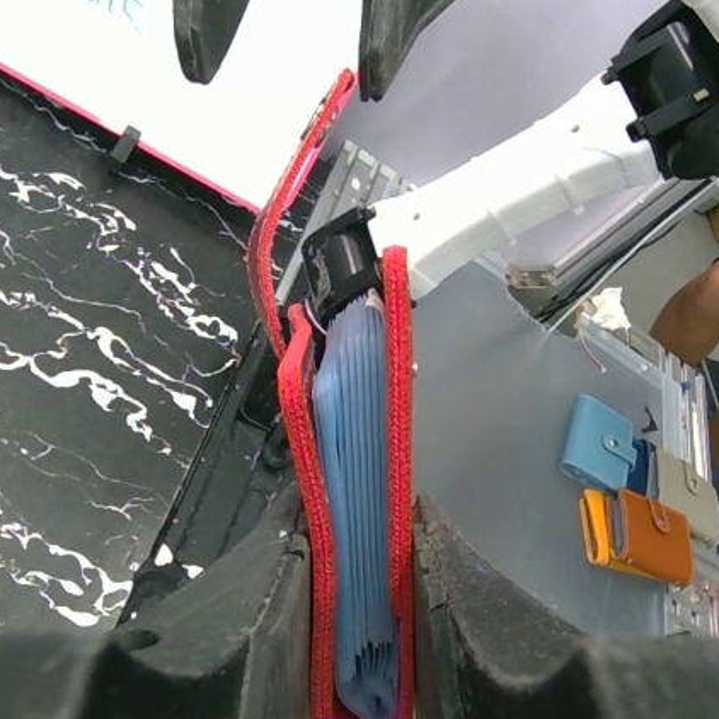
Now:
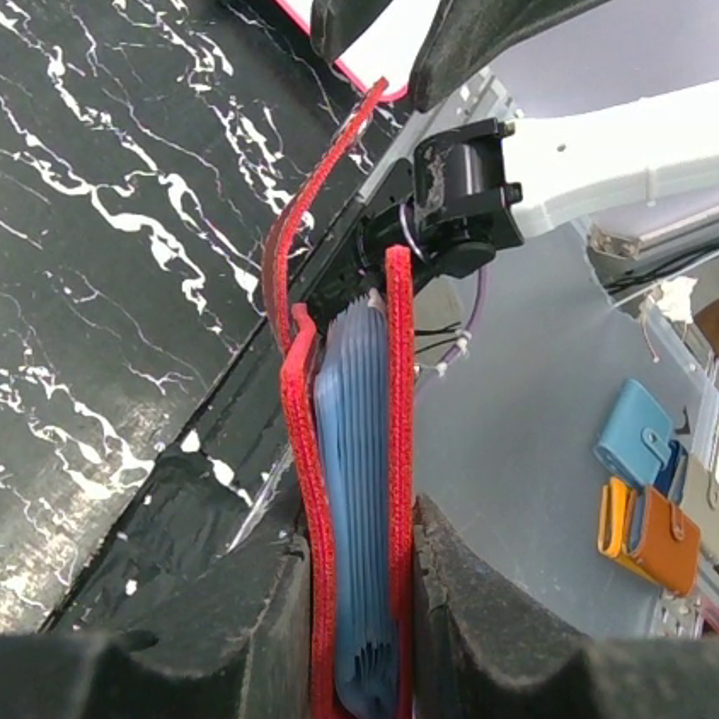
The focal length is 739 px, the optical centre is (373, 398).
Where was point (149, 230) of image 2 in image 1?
[87, 381]
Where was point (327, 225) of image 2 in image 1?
[250, 334]
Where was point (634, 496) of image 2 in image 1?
[610, 501]
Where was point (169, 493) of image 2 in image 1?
[151, 605]
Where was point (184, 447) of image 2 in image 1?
[158, 561]
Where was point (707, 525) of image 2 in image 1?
[693, 511]
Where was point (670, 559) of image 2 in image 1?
[662, 552]
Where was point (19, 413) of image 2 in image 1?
[1, 567]
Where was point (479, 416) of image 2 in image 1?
[437, 466]
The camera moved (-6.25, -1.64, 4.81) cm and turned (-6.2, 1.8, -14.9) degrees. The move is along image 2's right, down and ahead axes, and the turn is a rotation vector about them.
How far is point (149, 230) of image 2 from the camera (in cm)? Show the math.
In image 1: (87, 381)
Lens distortion: small
Corrected for the turn = (87, 381) rotated by (6.2, -1.8, 14.9) degrees = (81, 222)
Disparity in x = 81 - 149 = -68 px
Pixels from centre = 81 - 373 = -292 px
Depth = (focal length · move right - pixels from centre · move ahead) / disparity = (739 · (-6.25) - (-292) · 4.81) / (-68) = (-4618.75 - (-1404.52)) / (-68) = -3214.23 / (-68) = 47.3 cm
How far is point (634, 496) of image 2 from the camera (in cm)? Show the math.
In image 1: (610, 501)
Lens distortion: small
Corrected for the turn = (610, 501) rotated by (6.2, -1.8, 14.9) degrees = (559, 474)
Disparity in x = 559 - 634 = -75 px
Pixels from centre = 559 - 373 = 186 px
Depth = (focal length · move right - pixels from centre · move ahead) / disparity = (739 · (-6.25) - 186 · 4.81) / (-75) = (-4618.75 - 894.66) / (-75) = -5513.41 / (-75) = 73.5 cm
